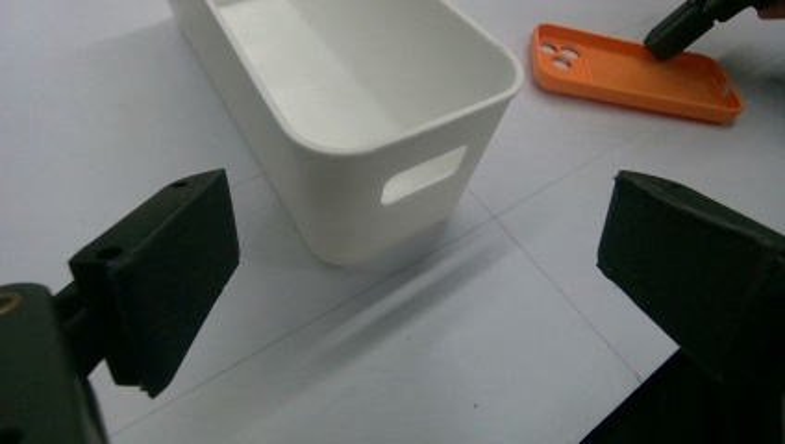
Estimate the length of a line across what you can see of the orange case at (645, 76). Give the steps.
True span ≈ 16.2 cm
Edges: (532, 53), (737, 95)
Apparent span = √((737 − 532)² + (95 − 53)²) = 209 px
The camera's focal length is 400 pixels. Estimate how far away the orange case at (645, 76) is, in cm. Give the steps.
Depth = focal length × true span / apparent span = 400 × 16.2 / 209 = 31.0 cm
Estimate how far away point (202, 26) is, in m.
0.193
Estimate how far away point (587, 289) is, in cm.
21.0
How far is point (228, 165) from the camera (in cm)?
23.2
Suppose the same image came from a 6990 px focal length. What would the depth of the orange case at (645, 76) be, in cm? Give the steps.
Depth = focal length × true span / apparent span = 6990 × 16.2 / 209 = 541.8 cm
